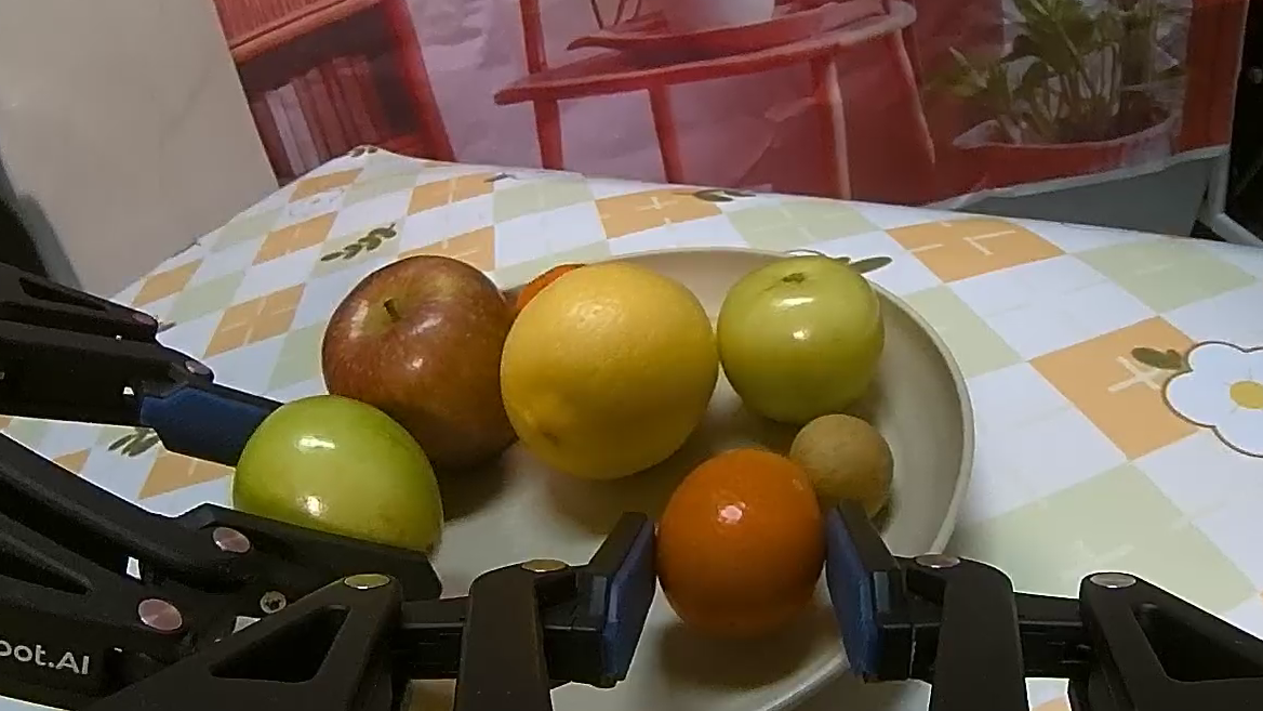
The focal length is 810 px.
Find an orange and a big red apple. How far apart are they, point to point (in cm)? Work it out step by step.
Orange: pixel (740, 542), depth ~ 13.6 cm
Big red apple: pixel (415, 338), depth ~ 21.0 cm
Difference in the image plane ~ 9.6 cm
Depth difference = 21.0 - 13.6 = 7.4 cm
Straight-line distance = sqrt(difference in the image plane**2 + depth difference**2) = sqrt(9.6**2 + 7.4**2) = 12.1 cm
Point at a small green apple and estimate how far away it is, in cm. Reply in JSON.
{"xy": [326, 464], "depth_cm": 15.2}
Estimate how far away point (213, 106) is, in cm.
98.9
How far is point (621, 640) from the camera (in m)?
0.105
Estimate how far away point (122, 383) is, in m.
0.145
